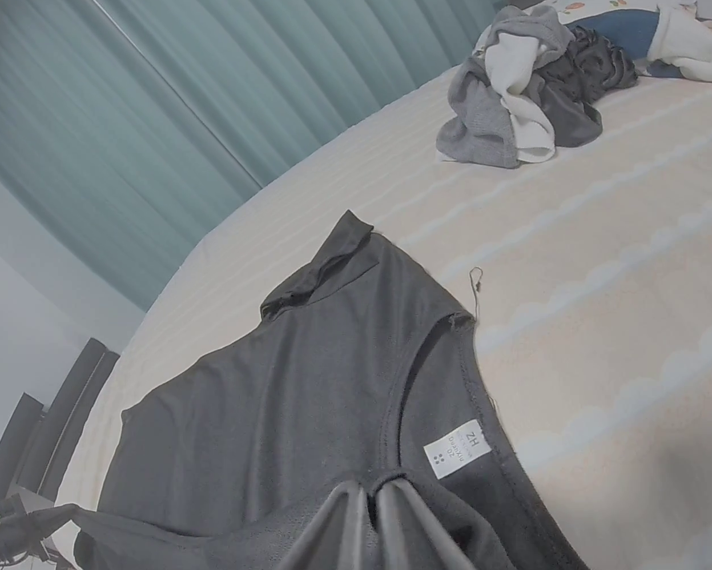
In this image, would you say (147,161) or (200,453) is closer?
(200,453)

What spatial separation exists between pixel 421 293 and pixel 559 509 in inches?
6.60

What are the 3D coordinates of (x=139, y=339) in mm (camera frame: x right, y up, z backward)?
(-747, -167, -868)

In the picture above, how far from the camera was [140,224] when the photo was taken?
178.7cm

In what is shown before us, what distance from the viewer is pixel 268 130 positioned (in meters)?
1.46

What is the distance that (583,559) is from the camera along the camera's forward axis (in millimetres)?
69

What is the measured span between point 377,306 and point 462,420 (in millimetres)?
123

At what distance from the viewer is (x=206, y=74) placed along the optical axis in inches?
49.83

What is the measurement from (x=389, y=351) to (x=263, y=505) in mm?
146

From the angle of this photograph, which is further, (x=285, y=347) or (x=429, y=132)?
(x=429, y=132)

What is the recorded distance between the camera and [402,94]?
1.35 metres

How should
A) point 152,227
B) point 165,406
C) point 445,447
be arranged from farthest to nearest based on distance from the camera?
point 152,227 > point 165,406 > point 445,447

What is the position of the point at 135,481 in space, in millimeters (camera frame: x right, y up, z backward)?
(-307, -255, -290)

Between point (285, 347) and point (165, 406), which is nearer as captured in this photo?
point (285, 347)

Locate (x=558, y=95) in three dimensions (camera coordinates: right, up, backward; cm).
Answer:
(21.7, 21.5, -25.9)

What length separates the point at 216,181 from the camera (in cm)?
162.9

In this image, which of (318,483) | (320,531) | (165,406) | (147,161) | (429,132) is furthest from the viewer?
(147,161)

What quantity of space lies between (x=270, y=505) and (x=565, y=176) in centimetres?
37.6

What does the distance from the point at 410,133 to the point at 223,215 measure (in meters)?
1.49

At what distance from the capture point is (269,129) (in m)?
1.46

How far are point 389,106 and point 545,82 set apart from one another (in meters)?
0.98

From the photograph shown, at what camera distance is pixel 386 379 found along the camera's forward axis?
191mm

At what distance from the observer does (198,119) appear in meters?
1.41
